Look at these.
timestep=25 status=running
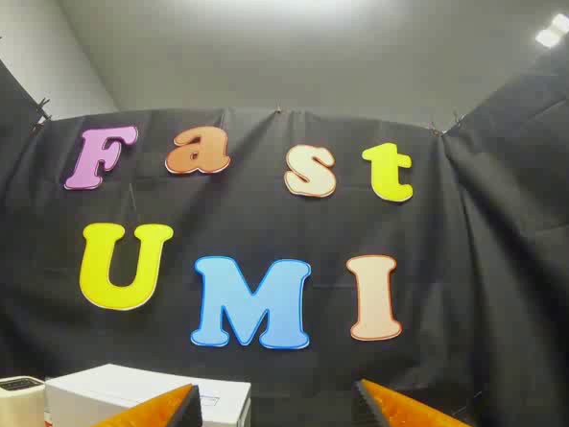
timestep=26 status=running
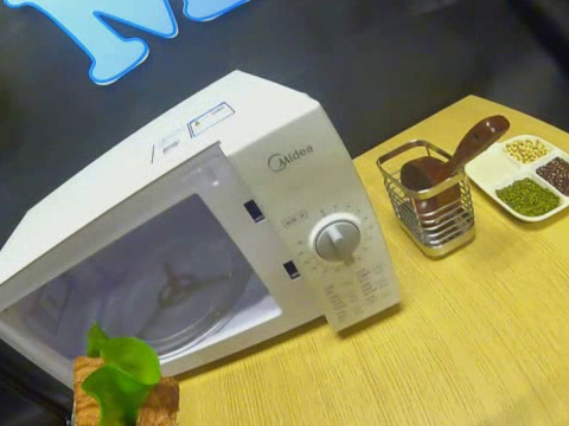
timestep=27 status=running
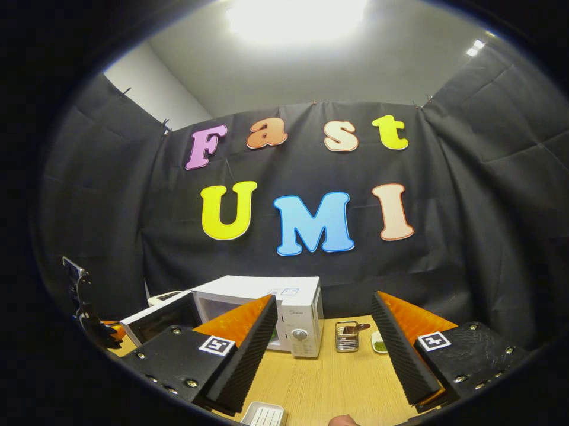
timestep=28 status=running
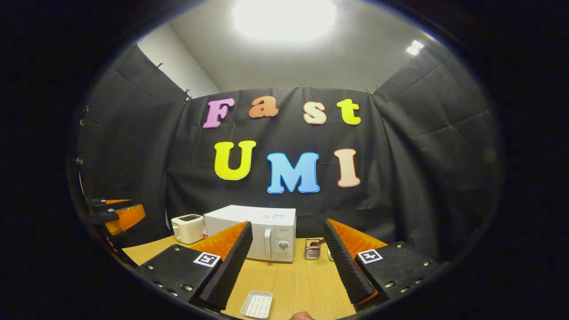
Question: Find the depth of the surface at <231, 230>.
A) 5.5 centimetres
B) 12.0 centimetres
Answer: B)

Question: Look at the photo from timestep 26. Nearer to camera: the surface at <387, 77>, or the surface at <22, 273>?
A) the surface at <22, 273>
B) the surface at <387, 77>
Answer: A)

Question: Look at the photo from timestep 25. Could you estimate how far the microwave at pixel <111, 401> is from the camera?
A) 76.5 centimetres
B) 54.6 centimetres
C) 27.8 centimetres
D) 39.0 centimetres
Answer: D)

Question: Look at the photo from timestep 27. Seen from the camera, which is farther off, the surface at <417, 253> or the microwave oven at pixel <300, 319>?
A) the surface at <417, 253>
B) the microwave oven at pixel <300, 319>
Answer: A)

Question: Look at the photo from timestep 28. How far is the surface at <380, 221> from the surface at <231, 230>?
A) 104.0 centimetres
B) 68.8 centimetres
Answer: A)

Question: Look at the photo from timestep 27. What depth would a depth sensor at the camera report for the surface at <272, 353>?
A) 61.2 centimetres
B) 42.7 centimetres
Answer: B)

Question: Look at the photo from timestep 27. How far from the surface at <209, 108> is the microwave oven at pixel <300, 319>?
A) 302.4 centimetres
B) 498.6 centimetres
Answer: A)

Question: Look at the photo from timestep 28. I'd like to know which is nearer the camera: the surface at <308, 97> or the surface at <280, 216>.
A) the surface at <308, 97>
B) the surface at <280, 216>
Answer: B)

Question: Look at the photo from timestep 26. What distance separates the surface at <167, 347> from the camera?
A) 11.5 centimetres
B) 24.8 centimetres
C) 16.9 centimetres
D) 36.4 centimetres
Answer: D)

